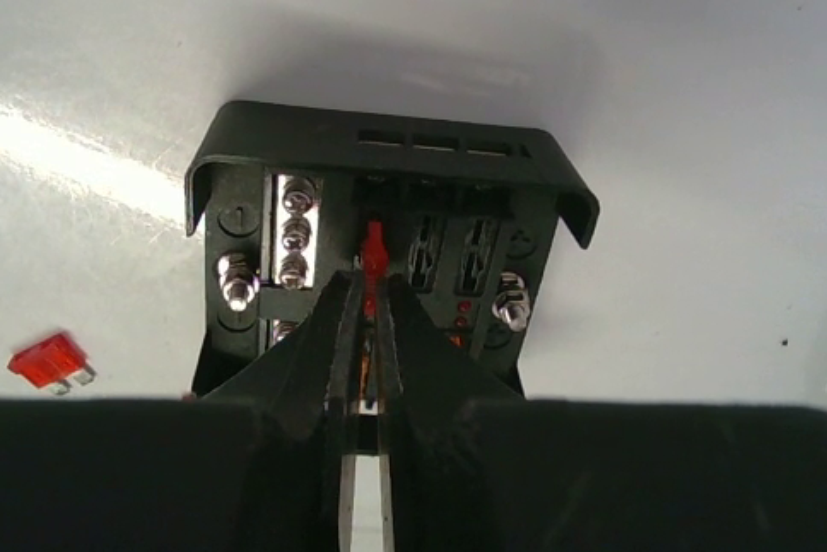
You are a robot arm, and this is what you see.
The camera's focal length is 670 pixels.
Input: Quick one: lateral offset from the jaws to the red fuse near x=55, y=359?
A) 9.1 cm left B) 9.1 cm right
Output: A) 9.1 cm left
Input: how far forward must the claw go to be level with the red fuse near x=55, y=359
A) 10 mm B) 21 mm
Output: A) 10 mm
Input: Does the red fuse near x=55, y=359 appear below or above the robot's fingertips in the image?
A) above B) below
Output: B) below
